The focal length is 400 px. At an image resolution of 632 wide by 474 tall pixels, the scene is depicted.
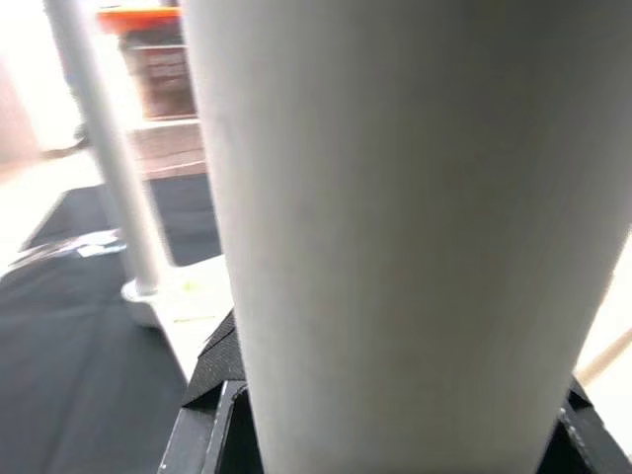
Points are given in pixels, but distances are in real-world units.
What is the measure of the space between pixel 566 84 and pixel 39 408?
40.6 cm

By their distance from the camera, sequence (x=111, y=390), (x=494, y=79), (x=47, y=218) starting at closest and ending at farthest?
(x=494, y=79), (x=111, y=390), (x=47, y=218)

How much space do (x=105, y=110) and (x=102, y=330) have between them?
21.4cm

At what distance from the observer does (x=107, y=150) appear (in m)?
0.319

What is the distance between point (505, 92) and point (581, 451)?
0.187ft

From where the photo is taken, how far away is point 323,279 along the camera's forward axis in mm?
46

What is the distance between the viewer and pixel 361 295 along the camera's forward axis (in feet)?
0.150

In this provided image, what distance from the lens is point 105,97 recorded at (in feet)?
0.987

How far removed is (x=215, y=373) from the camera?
6.8cm

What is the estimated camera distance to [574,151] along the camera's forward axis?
39 mm

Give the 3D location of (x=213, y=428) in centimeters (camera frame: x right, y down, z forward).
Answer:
(-1.6, 3.0, 6.2)

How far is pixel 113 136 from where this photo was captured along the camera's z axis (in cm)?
31.4

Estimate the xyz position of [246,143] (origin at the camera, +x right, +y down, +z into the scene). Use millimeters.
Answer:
(-8, -10, 43)

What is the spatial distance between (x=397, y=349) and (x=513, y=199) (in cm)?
2.2

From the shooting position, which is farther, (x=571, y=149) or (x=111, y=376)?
(x=111, y=376)

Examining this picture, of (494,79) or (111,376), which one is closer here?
(494,79)

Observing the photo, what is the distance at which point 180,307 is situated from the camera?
0.370 meters

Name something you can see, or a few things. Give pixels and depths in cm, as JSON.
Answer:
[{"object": "leg", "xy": [395, 227], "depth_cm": 4.1}]
